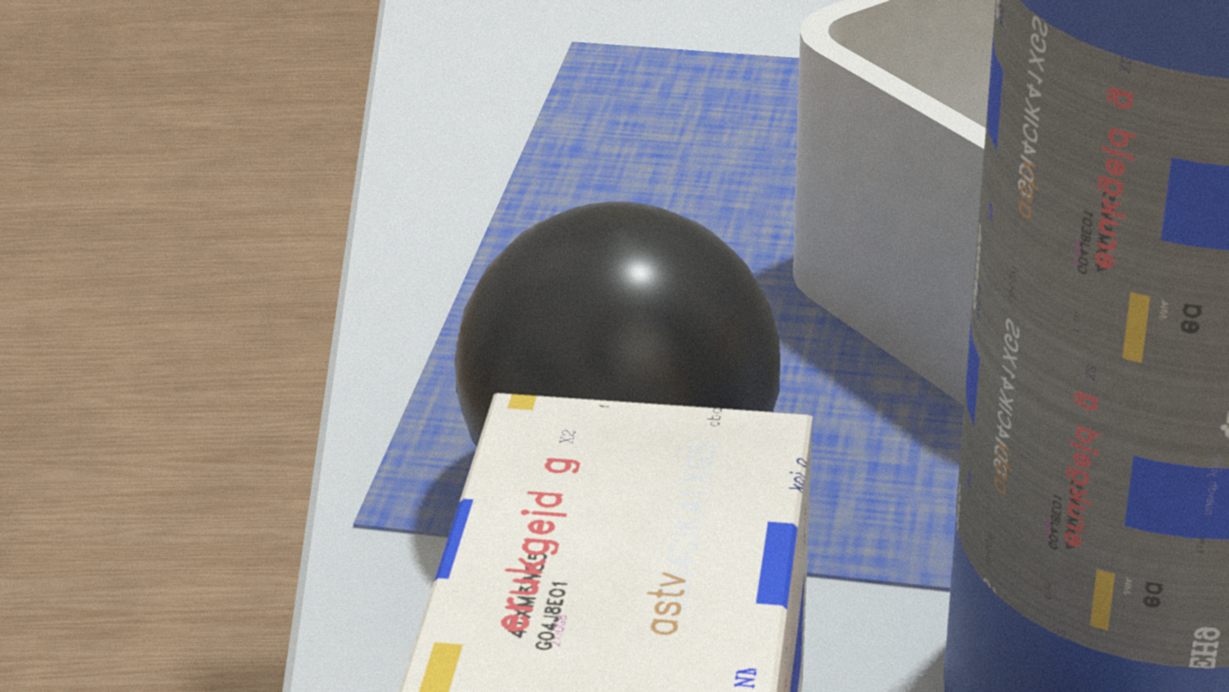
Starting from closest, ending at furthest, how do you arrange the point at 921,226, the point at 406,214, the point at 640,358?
the point at 640,358
the point at 921,226
the point at 406,214

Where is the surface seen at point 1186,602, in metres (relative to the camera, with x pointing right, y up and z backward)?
(0.094, -0.042, -0.397)

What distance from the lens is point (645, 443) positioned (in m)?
0.422

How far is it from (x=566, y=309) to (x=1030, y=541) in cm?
10.5

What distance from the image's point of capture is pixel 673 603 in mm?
386

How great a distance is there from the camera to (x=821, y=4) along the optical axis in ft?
2.327

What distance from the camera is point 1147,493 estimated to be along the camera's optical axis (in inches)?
15.25

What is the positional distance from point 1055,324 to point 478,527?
10.1cm

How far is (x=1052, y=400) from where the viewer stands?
39.0cm

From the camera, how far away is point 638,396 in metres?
0.461

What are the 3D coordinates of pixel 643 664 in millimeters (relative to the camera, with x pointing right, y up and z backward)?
(5, -49, -374)

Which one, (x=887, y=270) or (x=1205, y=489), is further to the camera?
(x=887, y=270)

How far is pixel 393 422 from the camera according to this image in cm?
53.8

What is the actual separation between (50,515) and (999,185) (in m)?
1.278

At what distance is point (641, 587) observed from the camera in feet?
1.277

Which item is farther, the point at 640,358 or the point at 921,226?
the point at 921,226

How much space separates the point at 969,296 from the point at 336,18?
1.718 metres

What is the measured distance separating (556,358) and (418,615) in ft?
0.203

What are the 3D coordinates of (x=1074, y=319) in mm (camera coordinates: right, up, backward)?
(72, 4, -379)

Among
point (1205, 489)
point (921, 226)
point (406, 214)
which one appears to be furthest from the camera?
point (406, 214)

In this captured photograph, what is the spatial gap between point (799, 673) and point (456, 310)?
0.162 meters

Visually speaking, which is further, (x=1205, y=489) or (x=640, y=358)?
(x=640, y=358)

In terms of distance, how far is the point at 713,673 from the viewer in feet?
1.219
